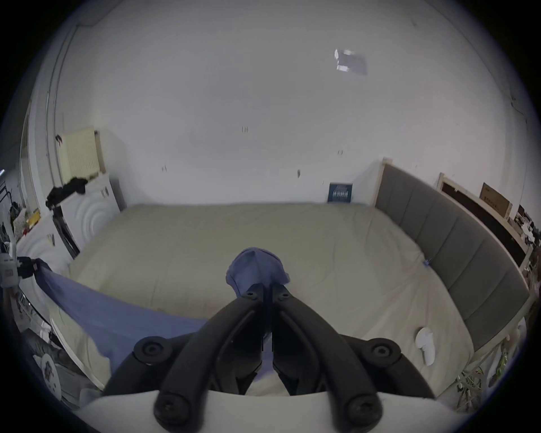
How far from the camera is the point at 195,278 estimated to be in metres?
0.511

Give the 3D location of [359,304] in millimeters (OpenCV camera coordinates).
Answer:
(282, 279, 408)

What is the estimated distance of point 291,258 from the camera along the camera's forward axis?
0.605 metres

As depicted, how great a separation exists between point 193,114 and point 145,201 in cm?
85.7

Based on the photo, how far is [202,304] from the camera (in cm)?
42.9

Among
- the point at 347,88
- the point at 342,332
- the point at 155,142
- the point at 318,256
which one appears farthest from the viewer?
the point at 155,142

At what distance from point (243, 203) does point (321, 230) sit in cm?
58.1

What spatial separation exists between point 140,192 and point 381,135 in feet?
6.415

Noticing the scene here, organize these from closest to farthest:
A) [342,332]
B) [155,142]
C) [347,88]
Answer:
[342,332], [347,88], [155,142]

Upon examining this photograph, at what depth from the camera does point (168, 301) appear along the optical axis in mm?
417

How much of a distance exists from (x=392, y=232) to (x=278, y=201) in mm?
755

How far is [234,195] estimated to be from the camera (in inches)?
43.19

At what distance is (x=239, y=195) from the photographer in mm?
1097

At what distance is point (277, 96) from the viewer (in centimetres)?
77.7

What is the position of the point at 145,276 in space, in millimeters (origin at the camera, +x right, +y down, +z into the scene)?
(-506, 241, 490)

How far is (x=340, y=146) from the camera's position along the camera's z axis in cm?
91.5

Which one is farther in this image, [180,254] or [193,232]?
[193,232]

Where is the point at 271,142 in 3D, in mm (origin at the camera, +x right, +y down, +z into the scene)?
(5, -462, 923)

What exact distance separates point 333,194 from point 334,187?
0.050 m

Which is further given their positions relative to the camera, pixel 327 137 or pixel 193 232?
pixel 327 137

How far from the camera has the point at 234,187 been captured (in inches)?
42.01

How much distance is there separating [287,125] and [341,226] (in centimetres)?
66.4

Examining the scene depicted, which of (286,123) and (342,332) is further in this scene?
(286,123)
